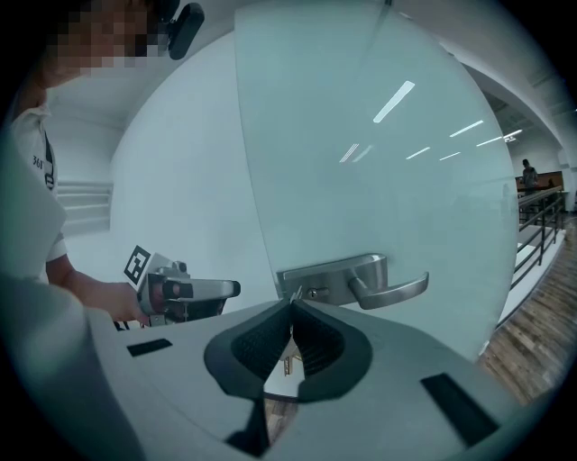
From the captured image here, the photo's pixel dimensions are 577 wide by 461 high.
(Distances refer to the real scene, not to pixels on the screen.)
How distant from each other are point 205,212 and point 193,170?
0.096 m

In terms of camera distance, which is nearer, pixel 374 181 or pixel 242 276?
pixel 374 181

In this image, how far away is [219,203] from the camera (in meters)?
0.229

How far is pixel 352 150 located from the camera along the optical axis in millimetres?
182

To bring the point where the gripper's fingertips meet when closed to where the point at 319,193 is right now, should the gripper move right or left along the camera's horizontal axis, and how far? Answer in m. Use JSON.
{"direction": "right", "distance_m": 0.049}

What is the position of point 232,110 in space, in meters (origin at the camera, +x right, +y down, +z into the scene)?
(-0.118, -0.242, 0.206)

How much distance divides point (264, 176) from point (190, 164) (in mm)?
179

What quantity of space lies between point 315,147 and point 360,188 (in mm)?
93

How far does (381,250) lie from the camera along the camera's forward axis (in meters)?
0.190

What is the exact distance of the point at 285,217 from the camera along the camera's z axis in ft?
0.674

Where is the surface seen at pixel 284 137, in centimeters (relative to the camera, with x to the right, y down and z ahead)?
(-1.1, -15.3, 19.5)

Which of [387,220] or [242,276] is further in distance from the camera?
[242,276]

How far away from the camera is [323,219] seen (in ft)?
0.648

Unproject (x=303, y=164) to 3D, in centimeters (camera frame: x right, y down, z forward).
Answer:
(1.8, -10.2, 19.4)

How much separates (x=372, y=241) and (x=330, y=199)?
0.093 meters

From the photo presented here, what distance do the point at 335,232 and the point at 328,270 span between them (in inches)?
2.24

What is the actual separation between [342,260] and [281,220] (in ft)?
0.364

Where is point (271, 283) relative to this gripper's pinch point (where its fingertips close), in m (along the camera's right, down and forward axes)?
(-0.027, 0.038, 0.122)

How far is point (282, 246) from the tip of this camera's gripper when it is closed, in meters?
0.107

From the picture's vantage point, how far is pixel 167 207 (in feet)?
0.837

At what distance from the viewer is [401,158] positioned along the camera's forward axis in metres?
0.174

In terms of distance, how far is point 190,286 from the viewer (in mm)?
142

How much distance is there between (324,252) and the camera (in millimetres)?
203

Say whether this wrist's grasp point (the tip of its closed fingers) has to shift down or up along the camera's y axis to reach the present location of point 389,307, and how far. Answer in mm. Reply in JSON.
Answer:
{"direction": "down", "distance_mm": 91}

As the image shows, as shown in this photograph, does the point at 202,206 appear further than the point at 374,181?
Yes
